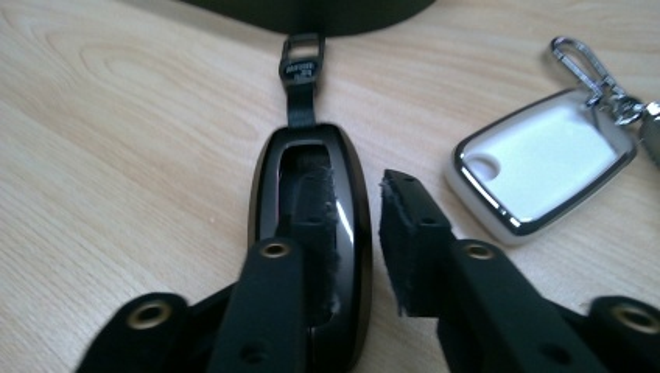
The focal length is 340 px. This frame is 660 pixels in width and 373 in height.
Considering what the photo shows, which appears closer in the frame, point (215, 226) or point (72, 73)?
point (215, 226)

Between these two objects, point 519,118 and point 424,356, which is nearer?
point 424,356

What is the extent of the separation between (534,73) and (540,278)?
98mm

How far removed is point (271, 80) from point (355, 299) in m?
0.12

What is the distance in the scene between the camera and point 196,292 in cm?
11.7

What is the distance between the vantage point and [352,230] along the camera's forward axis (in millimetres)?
91

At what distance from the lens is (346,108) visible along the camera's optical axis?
0.15 m

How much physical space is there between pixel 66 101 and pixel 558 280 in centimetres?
22.7

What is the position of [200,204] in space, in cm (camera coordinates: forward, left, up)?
(13.4, 5.1, -0.7)

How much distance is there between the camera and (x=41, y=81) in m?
0.18

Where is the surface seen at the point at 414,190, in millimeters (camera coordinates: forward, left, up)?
(87, -22, -1)

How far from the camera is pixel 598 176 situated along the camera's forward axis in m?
0.12

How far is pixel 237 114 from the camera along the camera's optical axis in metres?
0.15

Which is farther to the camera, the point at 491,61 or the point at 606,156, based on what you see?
the point at 491,61

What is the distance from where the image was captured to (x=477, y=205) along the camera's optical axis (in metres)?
0.12

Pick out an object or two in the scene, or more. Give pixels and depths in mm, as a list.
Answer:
- long black key fob (352,240): 90 mm
- silver clip (579,62): 158 mm
- white key fob (545,159): 121 mm

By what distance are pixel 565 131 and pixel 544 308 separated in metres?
0.10

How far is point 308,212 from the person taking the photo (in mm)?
79
